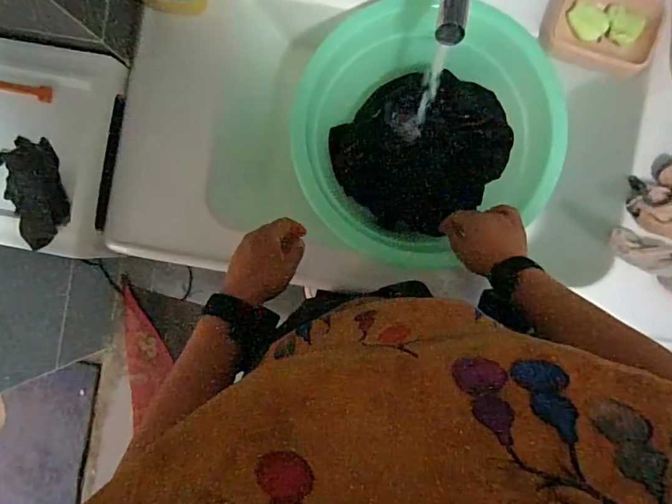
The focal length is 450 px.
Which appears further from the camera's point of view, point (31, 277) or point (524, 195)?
point (31, 277)

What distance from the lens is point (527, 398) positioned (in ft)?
0.598

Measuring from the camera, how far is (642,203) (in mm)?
557

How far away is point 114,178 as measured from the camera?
23.71 inches

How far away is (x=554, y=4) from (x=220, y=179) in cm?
50.5

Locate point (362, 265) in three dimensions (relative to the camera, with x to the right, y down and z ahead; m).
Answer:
(0.033, 0.018, 0.598)

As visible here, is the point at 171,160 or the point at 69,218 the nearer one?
the point at 69,218

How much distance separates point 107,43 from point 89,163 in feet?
0.491

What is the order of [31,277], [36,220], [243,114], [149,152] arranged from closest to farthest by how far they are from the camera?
1. [36,220]
2. [149,152]
3. [243,114]
4. [31,277]

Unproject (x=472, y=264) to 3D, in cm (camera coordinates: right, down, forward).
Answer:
(16.0, 1.4, 54.0)

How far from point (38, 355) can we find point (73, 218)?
710mm

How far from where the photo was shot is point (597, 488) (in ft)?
0.506

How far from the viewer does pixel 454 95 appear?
0.634 m

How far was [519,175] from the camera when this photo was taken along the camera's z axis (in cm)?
61.7

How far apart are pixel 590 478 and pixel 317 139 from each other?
0.519m

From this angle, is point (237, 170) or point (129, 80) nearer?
point (129, 80)

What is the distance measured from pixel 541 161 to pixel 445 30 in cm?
22.8

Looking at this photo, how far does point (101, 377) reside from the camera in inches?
54.81

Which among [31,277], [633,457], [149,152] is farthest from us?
[31,277]

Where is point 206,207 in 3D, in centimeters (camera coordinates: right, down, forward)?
(-20.0, -6.9, 69.5)

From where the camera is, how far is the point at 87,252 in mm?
578

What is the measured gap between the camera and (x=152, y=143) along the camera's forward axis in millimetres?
630

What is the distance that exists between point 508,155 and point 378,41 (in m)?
0.243
